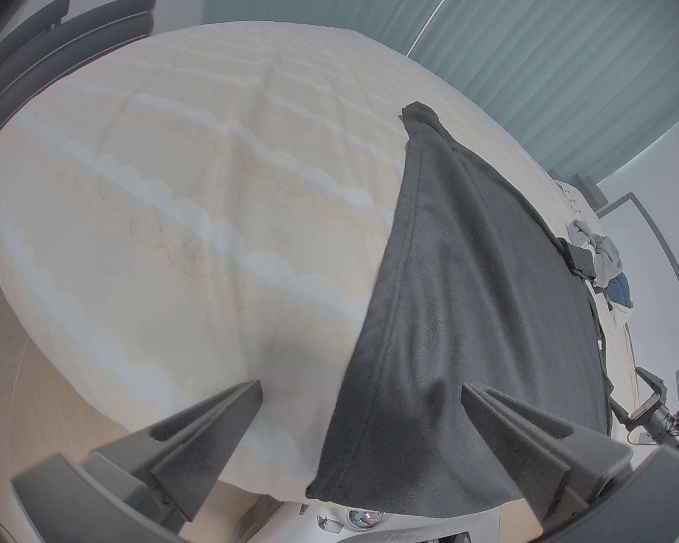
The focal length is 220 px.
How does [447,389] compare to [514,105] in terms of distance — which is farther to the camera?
[514,105]

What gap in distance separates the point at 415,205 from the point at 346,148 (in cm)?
7.9

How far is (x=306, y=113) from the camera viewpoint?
184 mm

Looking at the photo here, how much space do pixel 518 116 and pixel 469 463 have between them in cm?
182.2

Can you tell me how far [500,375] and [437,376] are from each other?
6.6cm

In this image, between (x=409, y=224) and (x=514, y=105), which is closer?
(x=409, y=224)

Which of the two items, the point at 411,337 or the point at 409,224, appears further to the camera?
the point at 409,224

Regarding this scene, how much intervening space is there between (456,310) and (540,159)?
1906 millimetres

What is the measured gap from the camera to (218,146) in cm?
13.0

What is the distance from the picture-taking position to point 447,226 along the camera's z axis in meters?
0.169

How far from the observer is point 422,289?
0.131 m

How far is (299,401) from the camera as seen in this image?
0.286 ft

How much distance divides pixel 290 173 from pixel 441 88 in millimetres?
828

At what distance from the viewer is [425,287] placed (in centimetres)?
13.2

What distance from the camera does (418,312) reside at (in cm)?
12.2

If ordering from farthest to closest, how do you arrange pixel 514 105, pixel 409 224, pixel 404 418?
pixel 514 105
pixel 409 224
pixel 404 418

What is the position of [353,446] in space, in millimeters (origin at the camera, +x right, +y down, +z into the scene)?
(5, 81, 83)

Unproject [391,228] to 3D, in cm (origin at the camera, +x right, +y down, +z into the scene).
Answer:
(3.6, -3.0, 14.7)

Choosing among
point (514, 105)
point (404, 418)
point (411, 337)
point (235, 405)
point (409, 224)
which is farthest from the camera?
point (514, 105)

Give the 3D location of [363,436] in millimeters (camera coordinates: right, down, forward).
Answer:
(10, 77, 86)

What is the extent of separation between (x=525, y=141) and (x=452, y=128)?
4.779 ft

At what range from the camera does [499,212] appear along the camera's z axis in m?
0.236

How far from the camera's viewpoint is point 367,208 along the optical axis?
15.2 centimetres
